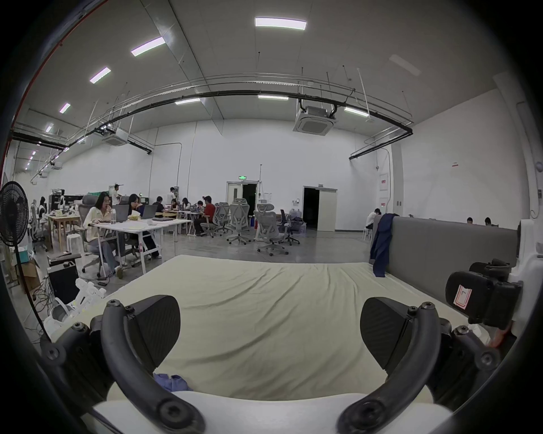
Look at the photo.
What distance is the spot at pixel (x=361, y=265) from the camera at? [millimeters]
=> Roughly 1428 millimeters from the viewpoint.
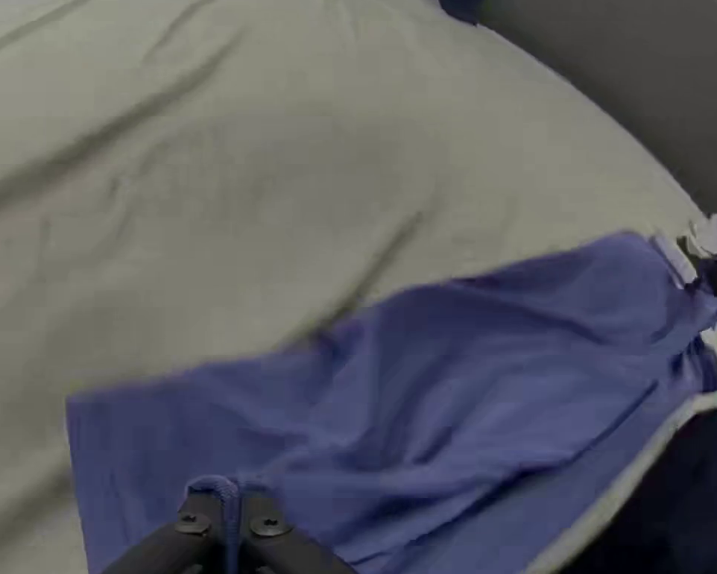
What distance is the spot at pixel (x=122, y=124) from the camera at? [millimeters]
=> Roughly 322 millimeters from the viewpoint.
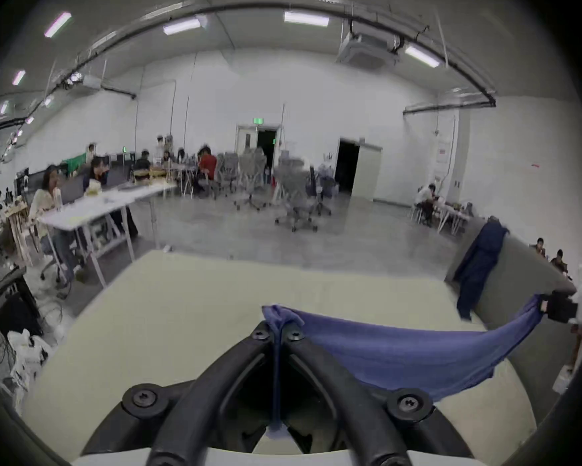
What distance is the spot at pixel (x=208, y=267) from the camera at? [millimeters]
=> Roughly 901 millimeters from the viewpoint.
